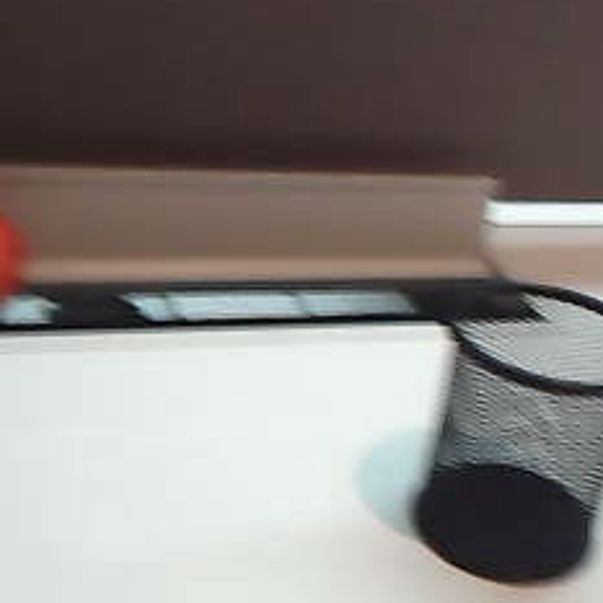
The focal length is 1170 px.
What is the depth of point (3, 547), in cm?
45.5
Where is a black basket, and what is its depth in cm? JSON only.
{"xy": [547, 381], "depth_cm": 44.1}
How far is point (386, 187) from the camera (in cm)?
73.7
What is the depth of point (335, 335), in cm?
65.2
